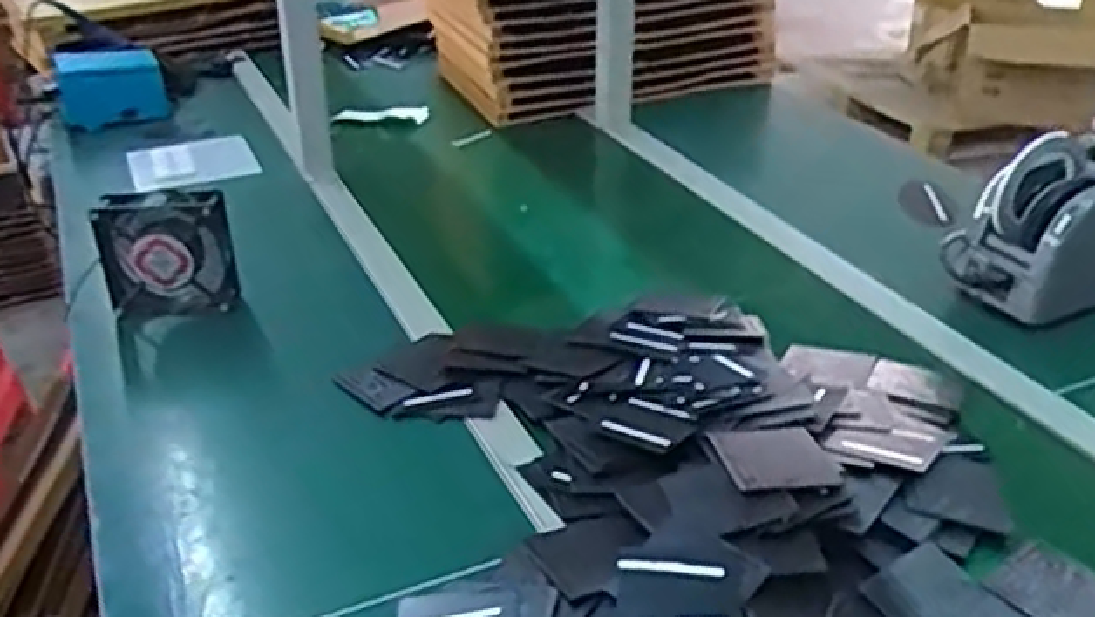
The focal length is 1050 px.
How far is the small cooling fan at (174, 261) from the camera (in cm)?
105.9
